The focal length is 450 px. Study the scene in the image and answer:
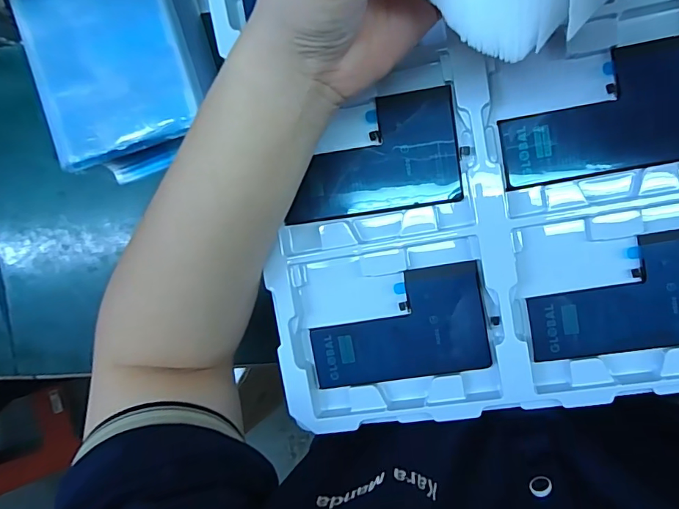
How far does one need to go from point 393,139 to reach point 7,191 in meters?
0.382

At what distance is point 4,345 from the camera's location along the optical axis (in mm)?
478

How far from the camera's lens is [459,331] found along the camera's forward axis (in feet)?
0.859

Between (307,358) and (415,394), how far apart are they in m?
0.072

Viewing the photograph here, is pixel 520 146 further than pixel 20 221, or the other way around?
pixel 20 221

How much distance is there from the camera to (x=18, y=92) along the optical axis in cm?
46.3

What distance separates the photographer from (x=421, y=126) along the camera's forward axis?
26.1 cm

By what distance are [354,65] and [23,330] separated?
43.2 centimetres

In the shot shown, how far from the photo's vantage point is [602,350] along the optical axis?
0.783ft

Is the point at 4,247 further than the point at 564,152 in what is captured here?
Yes

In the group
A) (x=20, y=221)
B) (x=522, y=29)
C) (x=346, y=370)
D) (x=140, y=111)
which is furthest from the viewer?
(x=20, y=221)

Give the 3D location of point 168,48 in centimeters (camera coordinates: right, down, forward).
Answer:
(-12.5, -15.6, 37.5)

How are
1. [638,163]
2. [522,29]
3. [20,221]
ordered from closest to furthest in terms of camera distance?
1. [522,29]
2. [638,163]
3. [20,221]

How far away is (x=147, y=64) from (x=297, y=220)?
0.193 m

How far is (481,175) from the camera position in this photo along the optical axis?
0.810 feet

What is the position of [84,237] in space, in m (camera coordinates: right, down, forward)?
(-0.222, -0.014, 0.450)

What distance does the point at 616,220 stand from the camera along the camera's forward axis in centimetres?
23.3

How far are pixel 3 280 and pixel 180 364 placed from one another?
277 millimetres

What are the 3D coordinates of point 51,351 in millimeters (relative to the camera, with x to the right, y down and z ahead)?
(-263, 92, 472)

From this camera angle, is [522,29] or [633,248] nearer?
[522,29]

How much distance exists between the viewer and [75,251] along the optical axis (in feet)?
1.491

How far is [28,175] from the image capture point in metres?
0.455

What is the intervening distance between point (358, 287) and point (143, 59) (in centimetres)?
25.3
